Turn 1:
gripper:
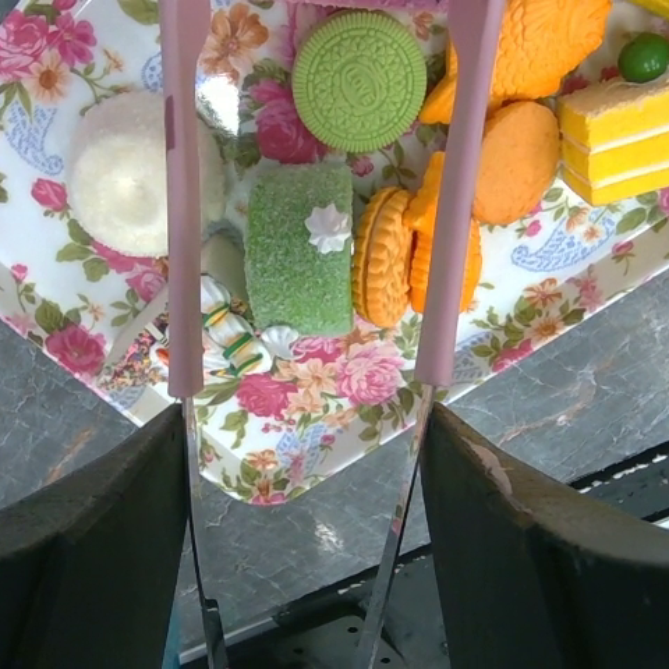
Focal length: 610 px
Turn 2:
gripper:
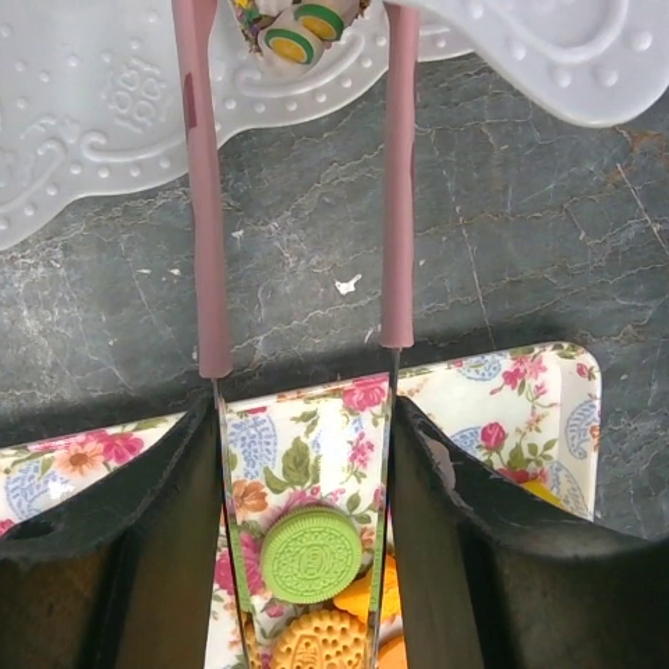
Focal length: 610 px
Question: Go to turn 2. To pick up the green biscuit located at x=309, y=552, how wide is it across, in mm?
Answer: 44

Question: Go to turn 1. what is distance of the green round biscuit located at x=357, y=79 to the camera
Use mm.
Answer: 196

